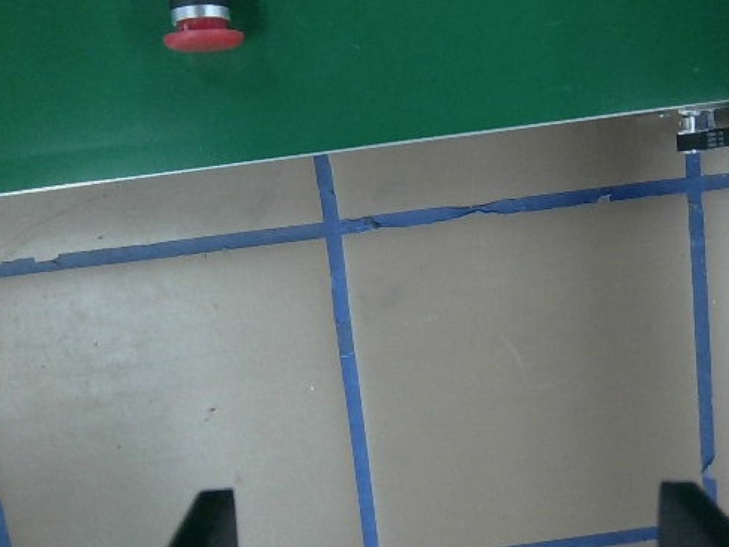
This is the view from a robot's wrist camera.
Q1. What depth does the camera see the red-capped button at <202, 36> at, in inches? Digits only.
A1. 13.4

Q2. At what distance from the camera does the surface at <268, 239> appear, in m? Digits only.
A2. 0.451

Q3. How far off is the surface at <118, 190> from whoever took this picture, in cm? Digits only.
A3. 44.6

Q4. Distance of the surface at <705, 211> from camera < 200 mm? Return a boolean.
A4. False

